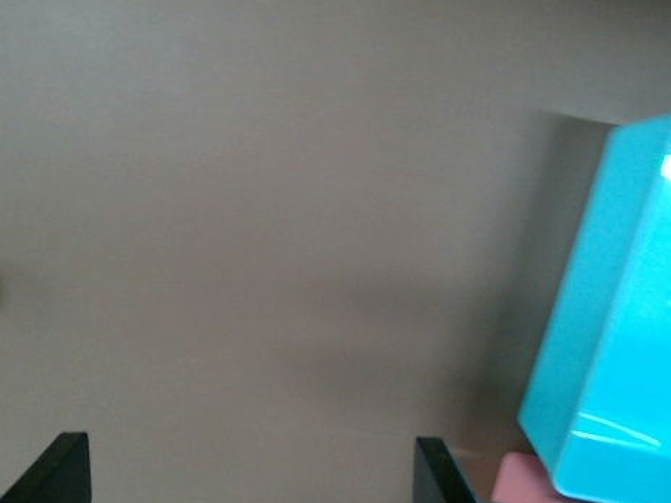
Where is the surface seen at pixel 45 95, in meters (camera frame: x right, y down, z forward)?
(-0.257, -0.139, 0.470)

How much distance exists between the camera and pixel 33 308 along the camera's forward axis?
50.2 centimetres

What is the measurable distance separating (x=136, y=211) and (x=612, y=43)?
1.479 feet

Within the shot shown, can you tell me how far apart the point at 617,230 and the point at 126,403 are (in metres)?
0.461

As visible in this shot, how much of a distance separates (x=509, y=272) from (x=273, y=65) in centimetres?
29.0

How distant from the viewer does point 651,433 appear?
57.8 cm

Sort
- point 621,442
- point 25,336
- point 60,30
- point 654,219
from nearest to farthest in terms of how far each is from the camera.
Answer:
point 60,30 < point 25,336 < point 654,219 < point 621,442

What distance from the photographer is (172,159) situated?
489 mm

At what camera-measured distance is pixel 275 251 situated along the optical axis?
1.679 ft

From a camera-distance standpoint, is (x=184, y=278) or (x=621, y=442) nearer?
(x=184, y=278)

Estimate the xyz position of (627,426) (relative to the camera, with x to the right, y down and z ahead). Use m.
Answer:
(0.290, 0.175, 0.574)

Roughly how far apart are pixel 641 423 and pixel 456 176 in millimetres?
315

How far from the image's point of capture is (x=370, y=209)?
513 millimetres

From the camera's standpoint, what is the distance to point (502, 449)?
56.6 centimetres

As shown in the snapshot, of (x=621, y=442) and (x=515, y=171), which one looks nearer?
(x=515, y=171)

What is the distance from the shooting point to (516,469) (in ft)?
1.757

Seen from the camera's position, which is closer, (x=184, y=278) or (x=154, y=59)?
(x=154, y=59)

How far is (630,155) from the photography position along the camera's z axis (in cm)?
46.2

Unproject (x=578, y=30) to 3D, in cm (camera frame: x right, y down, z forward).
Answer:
(21.3, -19.5, 50.1)

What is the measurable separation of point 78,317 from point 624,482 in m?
0.509

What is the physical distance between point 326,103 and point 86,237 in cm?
25.0

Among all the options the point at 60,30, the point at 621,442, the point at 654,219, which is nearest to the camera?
the point at 60,30

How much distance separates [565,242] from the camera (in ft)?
1.754
